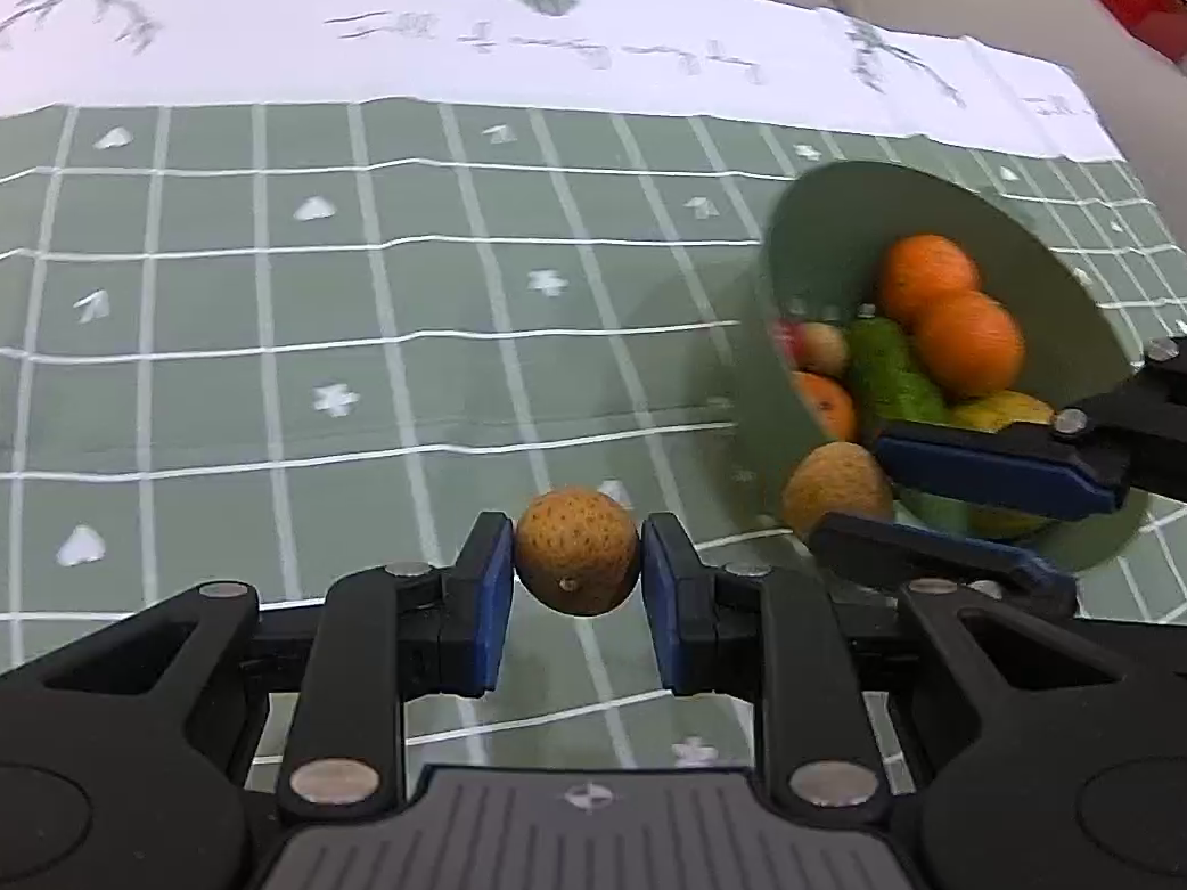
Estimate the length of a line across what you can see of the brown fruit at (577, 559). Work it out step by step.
Physical size ≈ 2.4 cm
Edge pixels: (577, 487), (577, 617)
Size in pixels = 617 − 487 = 130 px
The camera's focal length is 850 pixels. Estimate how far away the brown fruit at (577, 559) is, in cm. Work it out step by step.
Distance = focal length × physical size ÷ size in pixels = 850 × 2.4 ÷ 130 = 15.7 cm
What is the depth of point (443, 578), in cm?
11.7
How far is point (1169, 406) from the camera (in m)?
0.138
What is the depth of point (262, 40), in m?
0.411
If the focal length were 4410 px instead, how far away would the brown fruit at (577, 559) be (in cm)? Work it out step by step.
Distance = focal length × physical size ÷ size in pixels = 4410 × 2.4 ÷ 130 = 81.4 cm
